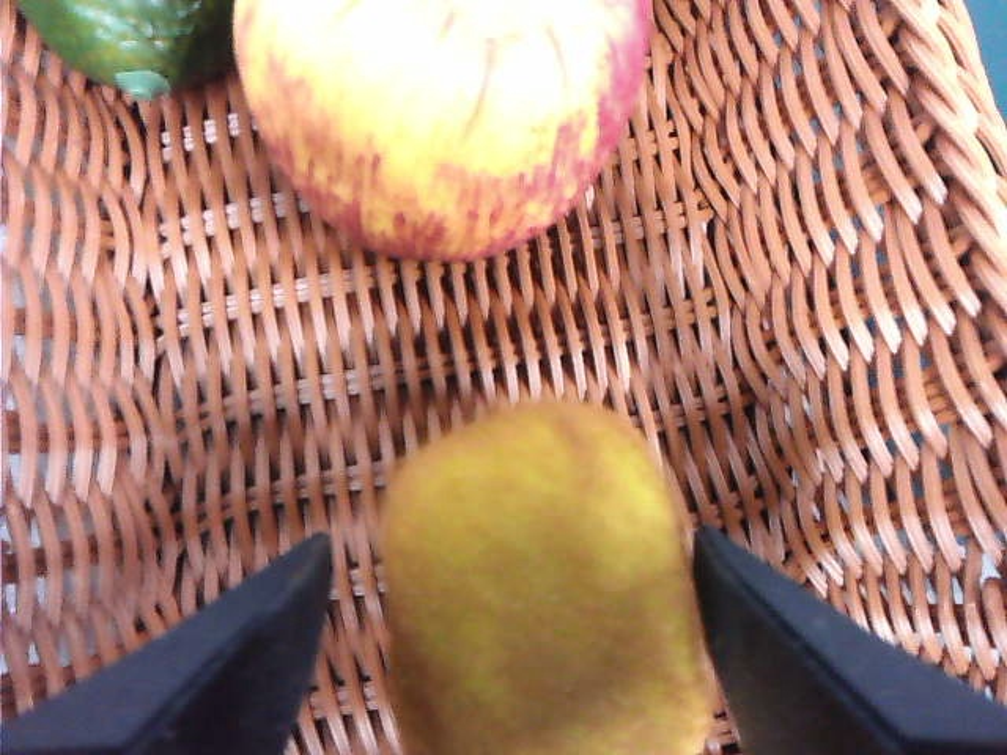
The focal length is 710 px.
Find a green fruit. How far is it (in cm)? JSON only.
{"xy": [126, 38], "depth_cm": 13.4}
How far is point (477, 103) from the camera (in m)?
0.104
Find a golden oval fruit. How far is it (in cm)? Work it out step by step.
Pixel: (542, 582)
Edges: (388, 594), (691, 571)
Apparent size = sqrt((691 - 388)**2 + (594 - 571)**2) = 304 px
True size ~ 4.8 cm
Depth = focal length * true size / apparent size = 710 * 4.8 / 304 = 11.2 cm
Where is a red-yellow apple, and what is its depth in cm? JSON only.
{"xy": [441, 112], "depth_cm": 10.4}
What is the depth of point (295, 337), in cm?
15.9
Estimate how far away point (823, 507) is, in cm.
15.2
